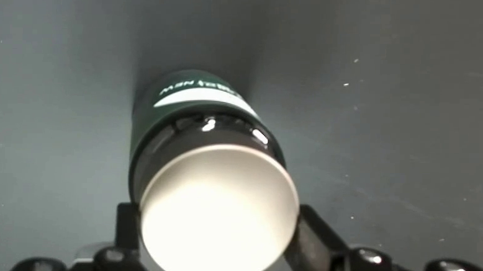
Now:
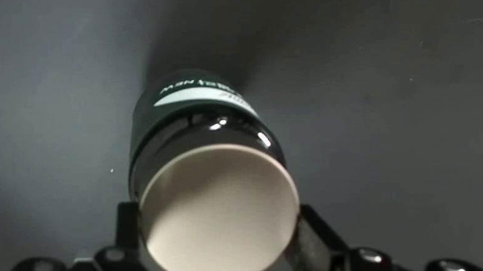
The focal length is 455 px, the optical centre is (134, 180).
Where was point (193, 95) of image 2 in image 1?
moved
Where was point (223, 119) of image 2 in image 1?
moved
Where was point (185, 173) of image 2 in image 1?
moved
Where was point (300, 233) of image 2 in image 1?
on the gripper
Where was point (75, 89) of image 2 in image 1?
out of view
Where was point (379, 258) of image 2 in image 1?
on the gripper
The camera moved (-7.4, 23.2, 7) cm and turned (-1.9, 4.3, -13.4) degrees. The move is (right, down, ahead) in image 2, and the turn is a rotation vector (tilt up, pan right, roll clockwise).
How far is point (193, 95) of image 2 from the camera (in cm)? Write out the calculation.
Same point in image 1: it moved, so can't triangulate
Depth ≈ 19.9 cm
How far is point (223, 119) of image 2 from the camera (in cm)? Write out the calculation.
Same point in image 1: it moved, so can't triangulate
Depth ≈ 17.2 cm
